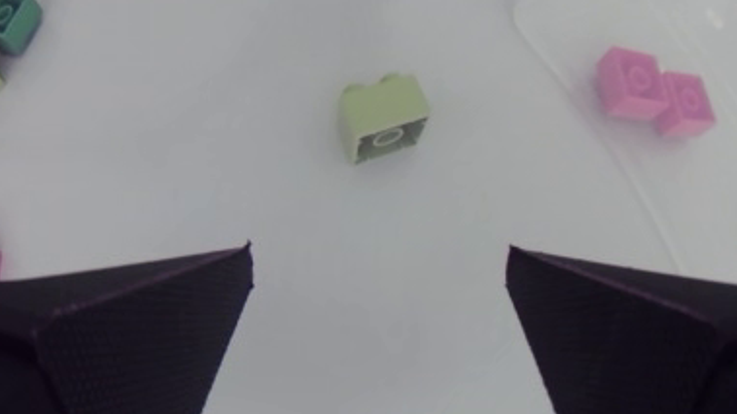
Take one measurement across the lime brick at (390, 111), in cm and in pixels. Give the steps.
Real span ≈ 3.4 cm
Edge pixels: (341, 128), (426, 100)
Apparent span = √((426 - 341)² + (128 - 100)²) = 89 px
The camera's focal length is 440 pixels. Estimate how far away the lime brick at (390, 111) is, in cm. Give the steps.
Distance = focal length × real span / apparent span = 440 × 3.4 / 89 = 16.8 cm
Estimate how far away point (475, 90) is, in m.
0.213
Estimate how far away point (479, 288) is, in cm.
17.5
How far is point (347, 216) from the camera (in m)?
0.181
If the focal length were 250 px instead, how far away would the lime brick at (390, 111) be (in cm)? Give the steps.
Distance = focal length × real span / apparent span = 250 × 3.4 / 89 = 9.6 cm
